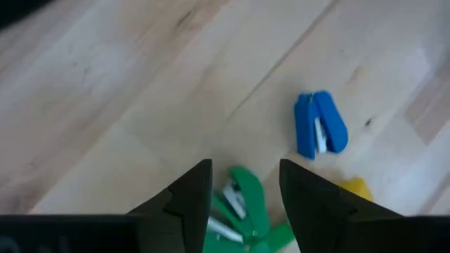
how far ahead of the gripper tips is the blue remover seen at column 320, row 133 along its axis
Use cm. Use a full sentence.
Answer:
Counting only the direction the gripper points, the blue remover seen at column 320, row 133 is ahead of the jaw tips by 2.6 cm.
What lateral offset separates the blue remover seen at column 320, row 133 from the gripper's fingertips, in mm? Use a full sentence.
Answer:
Taken left-right from the claw, the blue remover seen at column 320, row 133 is located 44 mm right.
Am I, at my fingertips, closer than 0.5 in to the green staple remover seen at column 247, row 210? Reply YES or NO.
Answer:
NO
